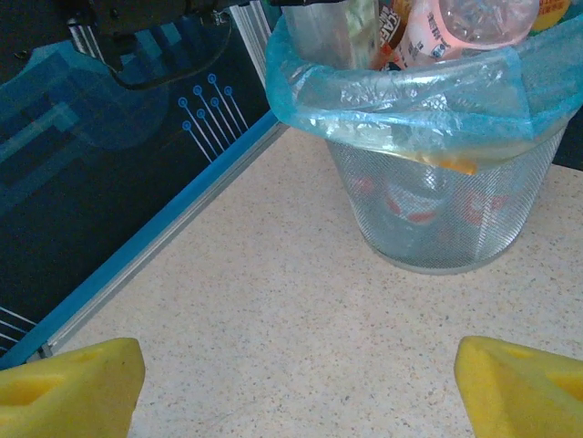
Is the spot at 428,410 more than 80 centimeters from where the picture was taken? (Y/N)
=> N
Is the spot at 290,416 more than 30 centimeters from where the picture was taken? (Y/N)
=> Y
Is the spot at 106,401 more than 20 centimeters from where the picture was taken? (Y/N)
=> N
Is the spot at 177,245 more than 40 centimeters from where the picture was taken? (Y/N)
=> Y
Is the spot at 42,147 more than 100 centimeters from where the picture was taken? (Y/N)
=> N
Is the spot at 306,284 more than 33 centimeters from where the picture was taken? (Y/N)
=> Y
